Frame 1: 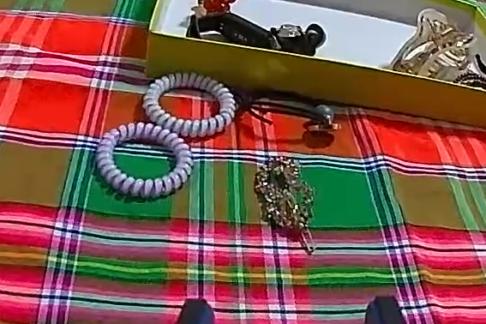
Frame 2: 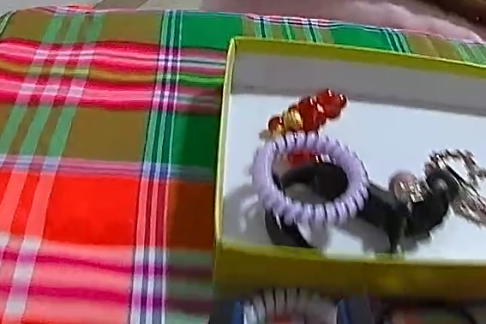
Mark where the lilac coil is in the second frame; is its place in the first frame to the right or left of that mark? left
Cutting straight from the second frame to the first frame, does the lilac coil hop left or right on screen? left
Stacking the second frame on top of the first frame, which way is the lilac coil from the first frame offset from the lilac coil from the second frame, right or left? left
